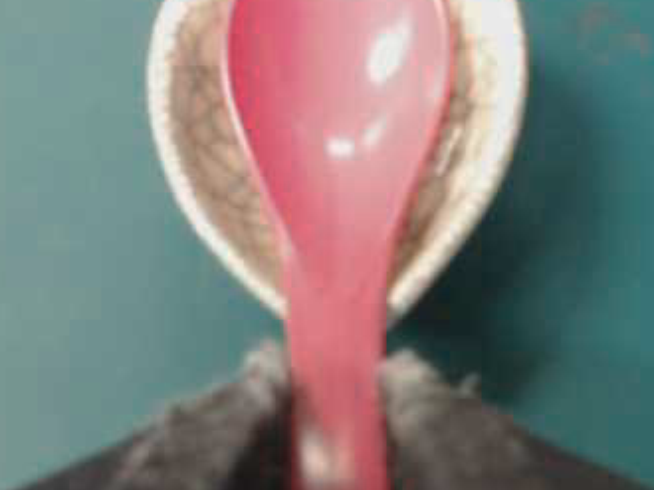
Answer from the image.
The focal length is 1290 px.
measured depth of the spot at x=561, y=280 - 23.0 cm.
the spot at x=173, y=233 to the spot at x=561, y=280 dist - 7.3 cm.
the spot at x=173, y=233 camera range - 24.5 cm.
